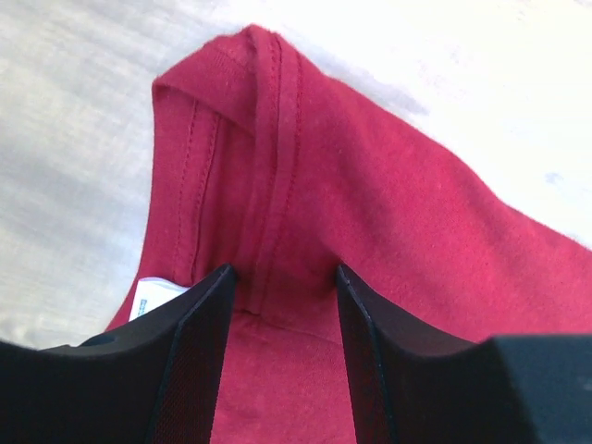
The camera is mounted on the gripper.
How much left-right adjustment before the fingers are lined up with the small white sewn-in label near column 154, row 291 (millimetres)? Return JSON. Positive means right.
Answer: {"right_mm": -50}
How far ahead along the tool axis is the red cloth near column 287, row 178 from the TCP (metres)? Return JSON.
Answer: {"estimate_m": 0.02}
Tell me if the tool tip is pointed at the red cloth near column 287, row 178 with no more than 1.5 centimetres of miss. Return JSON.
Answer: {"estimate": false}
